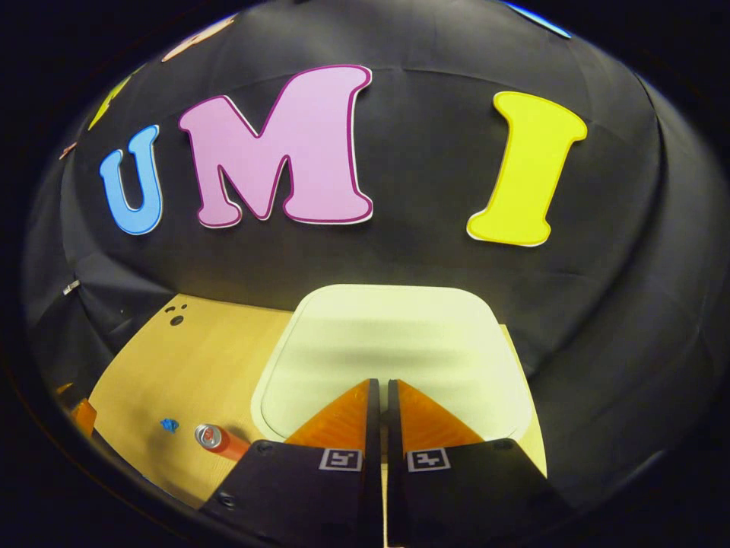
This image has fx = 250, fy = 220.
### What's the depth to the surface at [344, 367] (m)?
Depth: 0.176 m.

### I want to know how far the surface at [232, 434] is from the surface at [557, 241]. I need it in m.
Best guess: 0.684 m.

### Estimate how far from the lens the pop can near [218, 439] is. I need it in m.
I'd estimate 0.220 m.

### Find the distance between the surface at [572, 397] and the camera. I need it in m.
Estimated at 0.400 m.

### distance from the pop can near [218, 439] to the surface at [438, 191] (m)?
About 0.526 m apart.

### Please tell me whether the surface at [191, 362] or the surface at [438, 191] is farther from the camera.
The surface at [191, 362] is further away.

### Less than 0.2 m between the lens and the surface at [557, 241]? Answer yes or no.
No

